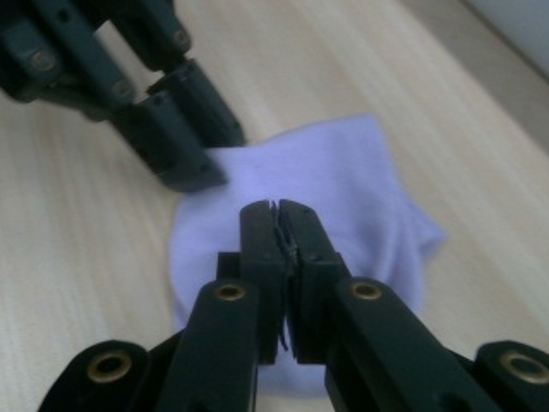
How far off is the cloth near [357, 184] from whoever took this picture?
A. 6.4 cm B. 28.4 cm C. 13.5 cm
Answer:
C
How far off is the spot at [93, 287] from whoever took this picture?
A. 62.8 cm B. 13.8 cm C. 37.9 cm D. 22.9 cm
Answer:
B
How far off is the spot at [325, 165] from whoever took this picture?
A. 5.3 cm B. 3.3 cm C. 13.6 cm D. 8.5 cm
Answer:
C
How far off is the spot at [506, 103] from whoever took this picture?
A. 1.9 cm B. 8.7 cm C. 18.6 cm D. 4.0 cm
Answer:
C
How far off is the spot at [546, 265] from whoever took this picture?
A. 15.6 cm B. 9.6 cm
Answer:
A
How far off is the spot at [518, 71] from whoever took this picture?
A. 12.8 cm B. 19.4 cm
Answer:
B
